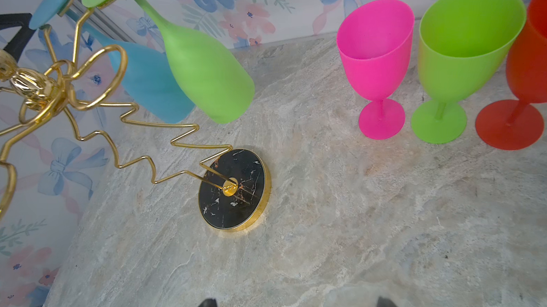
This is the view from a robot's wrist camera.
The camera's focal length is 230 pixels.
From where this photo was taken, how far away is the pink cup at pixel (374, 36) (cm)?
29.6 cm.
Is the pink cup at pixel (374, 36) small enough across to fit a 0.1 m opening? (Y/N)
Y
